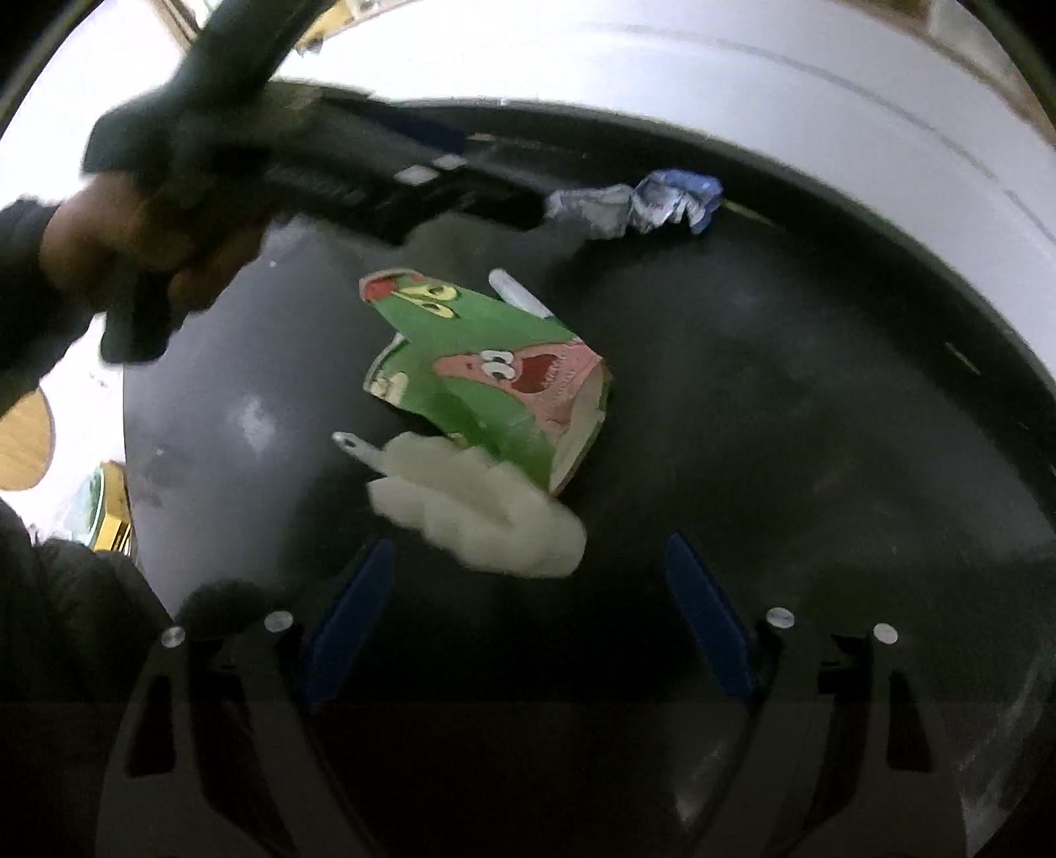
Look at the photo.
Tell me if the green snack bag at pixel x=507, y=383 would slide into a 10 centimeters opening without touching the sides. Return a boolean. true
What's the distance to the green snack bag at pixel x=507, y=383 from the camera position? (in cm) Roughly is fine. ~16 centimeters
